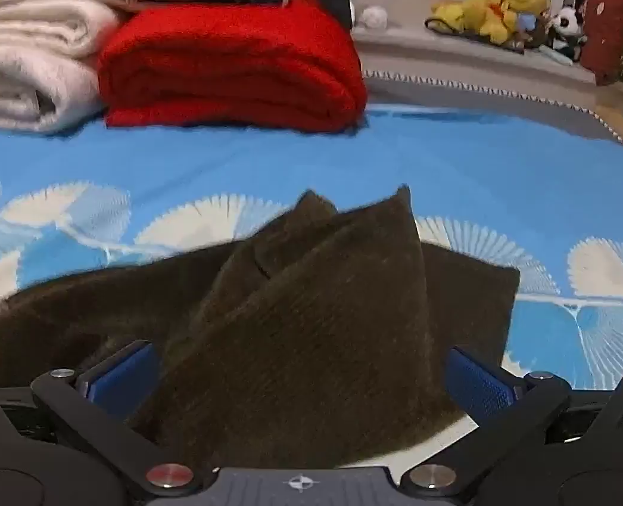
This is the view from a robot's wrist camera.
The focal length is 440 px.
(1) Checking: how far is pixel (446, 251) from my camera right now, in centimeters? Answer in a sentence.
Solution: From the viewpoint of this photo, pixel (446, 251) is 57.4 cm away.
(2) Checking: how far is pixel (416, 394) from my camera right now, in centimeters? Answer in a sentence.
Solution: From the viewpoint of this photo, pixel (416, 394) is 37.2 cm away.
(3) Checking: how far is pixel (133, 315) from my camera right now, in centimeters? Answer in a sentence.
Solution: From the viewpoint of this photo, pixel (133, 315) is 42.1 cm away.
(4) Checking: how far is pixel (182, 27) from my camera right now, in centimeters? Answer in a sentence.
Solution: From the viewpoint of this photo, pixel (182, 27) is 80.1 cm away.
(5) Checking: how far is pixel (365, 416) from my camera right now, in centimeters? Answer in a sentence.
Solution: From the viewpoint of this photo, pixel (365, 416) is 35.7 cm away.
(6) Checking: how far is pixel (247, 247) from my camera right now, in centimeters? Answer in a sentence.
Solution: From the viewpoint of this photo, pixel (247, 247) is 51.0 cm away.
